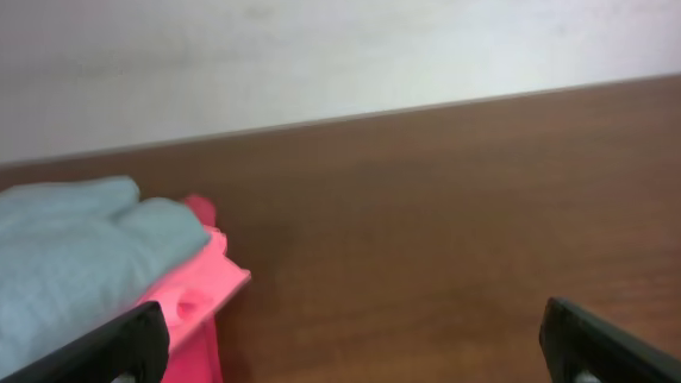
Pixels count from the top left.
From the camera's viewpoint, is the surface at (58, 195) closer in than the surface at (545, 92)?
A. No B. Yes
B
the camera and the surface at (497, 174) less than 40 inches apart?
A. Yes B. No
A
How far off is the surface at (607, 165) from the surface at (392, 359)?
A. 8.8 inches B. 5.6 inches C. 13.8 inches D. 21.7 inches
C
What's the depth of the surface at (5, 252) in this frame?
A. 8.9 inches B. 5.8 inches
A
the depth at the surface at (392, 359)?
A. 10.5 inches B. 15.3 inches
A
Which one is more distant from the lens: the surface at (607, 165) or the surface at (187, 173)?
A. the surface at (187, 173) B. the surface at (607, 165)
A
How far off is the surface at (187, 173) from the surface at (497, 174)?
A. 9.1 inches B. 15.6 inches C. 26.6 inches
B
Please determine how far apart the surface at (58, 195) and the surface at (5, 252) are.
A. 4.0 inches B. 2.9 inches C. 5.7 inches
B
